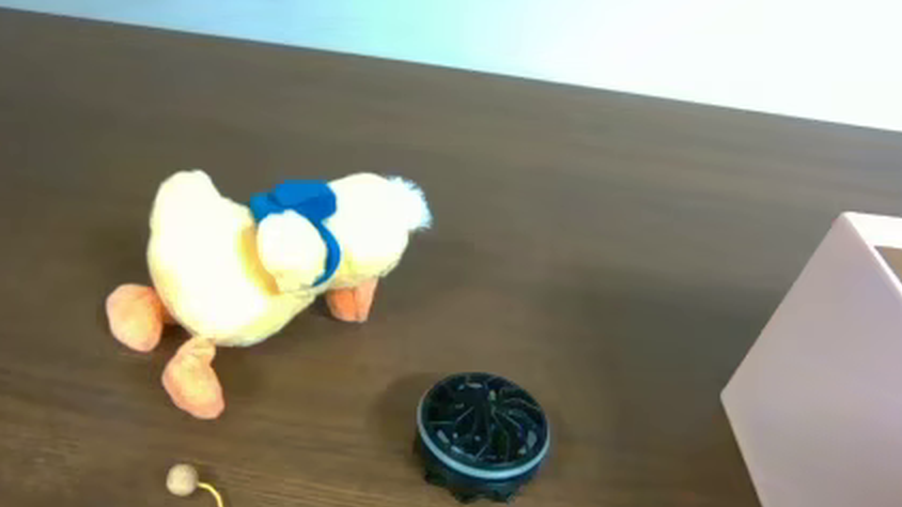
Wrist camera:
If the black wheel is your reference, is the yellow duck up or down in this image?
up

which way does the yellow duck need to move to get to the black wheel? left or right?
right

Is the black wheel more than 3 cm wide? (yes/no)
yes

